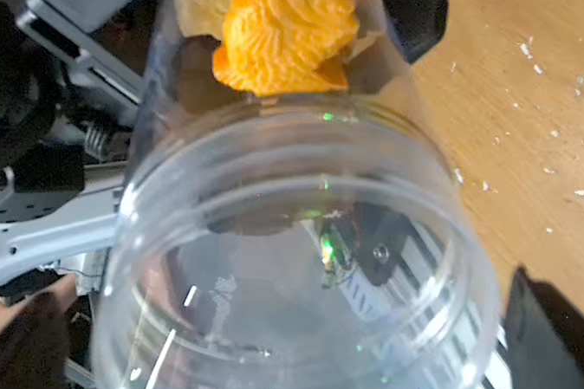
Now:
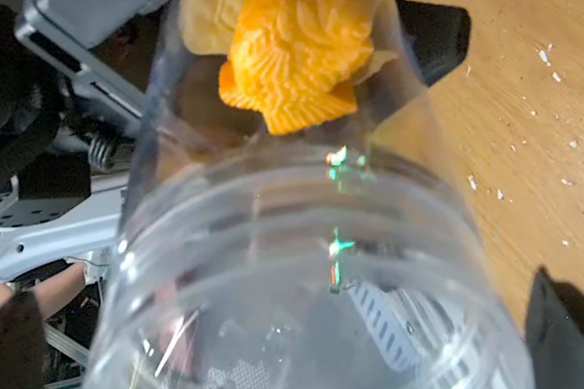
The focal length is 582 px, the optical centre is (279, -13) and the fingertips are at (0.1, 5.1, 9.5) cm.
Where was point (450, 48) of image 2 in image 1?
[429, 26]
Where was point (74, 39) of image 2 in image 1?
[74, 24]
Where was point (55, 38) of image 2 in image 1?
[56, 23]
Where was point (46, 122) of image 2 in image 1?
[42, 114]
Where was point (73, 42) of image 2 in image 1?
[73, 27]
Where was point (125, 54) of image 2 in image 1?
[122, 39]
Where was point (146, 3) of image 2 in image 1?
out of view
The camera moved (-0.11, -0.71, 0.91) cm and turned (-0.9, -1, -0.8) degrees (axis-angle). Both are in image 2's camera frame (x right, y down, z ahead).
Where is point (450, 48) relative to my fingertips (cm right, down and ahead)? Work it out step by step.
Match in image 1: (429, 26)
Lens distortion: small, but non-square pixels can throw off triangulation
Depth: about 16.0 cm
Right of the camera = (x - centre x) * depth / focal length = (450 - 279) * 16.0 / 582 = 4.7 cm
Down from the camera = (y - centre y) * depth / focal length = (48 - (-13)) * 16.0 / 582 = 1.7 cm
From the fingertips = (right, down, depth) - fingertips = (4.7, 1.7, 16.0) - (0.1, 5.1, 9.5) = (4.6, -3.4, 6.5) cm
Between the fingers? no
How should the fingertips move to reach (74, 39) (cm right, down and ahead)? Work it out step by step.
Match in image 1: (74, 24)
Lens distortion: small
Without the rotation = (74, 24) rotated by (0.9, 1, 0.8) degrees = (85, 12)
Disparity in y = 12 - 39 = -27 px
Pixels from centre = 12 - (-13) = 25 px
Depth = (focal length * move down - pixels from centre * move ahead) / disparity = (582 * (-0.71) - 25 * 0.91) / (-27) = (-413.22 - 22.75) / (-27) = -435.97 / (-27) = 16.1 cm
Right of the camera = (x - centre x) * depth / focal length = (74 - 279) * 16.1 / 582 = -5.7 cm
Down from the camera = (y - centre y) * depth / focal length = (39 - (-13)) * 16.1 / 582 = 1.4 cm
From the fingertips = (right, down, depth) - fingertips = (-5.7, 1.4, 16.1) - (0.1, 5.1, 9.5) = (-5.8, -3.7, 6.6) cm
Between the fingers? no
